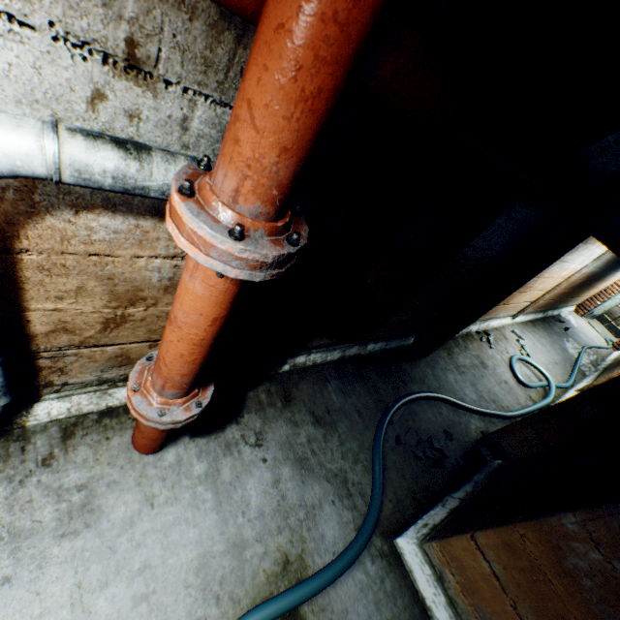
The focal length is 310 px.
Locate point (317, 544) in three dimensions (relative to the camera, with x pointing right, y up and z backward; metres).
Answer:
(0.05, -1.58, -2.08)

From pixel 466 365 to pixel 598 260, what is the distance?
3.19 meters

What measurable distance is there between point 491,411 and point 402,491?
197 centimetres

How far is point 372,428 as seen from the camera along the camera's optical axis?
116 inches

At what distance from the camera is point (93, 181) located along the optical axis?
816mm

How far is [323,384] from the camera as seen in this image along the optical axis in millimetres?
2992

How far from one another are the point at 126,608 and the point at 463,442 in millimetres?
3233

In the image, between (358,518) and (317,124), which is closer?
(317,124)

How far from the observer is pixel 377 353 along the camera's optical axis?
3.65 meters

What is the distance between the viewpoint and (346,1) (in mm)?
510

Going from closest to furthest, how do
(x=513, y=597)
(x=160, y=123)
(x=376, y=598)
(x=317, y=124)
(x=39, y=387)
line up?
1. (x=317, y=124)
2. (x=160, y=123)
3. (x=39, y=387)
4. (x=513, y=597)
5. (x=376, y=598)

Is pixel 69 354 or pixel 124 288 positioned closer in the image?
pixel 124 288

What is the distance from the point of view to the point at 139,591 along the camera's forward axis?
156 cm

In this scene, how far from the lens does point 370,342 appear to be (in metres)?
3.50

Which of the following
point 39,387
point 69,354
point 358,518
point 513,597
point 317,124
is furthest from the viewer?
point 358,518

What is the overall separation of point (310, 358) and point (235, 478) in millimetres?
1224

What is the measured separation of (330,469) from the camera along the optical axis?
2.47 metres

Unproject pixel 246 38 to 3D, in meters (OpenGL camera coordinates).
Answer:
(-0.17, 0.74, -0.85)

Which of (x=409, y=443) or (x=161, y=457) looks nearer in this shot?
(x=161, y=457)

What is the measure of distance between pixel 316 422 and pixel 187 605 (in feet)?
4.57

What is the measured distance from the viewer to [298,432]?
2.54 m

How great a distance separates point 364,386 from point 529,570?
177 cm

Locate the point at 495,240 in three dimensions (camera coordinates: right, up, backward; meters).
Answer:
(1.65, 0.62, -2.76)
